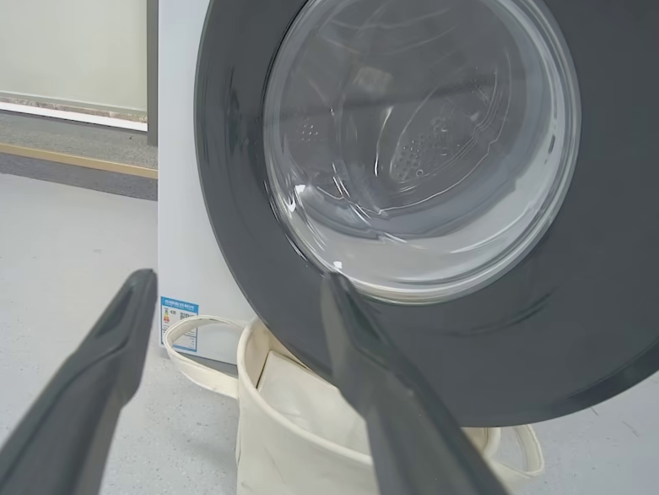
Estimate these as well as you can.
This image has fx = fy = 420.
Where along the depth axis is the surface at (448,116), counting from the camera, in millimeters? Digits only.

520

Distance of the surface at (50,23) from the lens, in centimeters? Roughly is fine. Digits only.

129

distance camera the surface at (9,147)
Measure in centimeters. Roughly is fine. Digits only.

124

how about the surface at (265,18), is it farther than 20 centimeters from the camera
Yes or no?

yes

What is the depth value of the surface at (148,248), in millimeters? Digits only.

1083

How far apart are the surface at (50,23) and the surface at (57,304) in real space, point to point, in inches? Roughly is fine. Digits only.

44

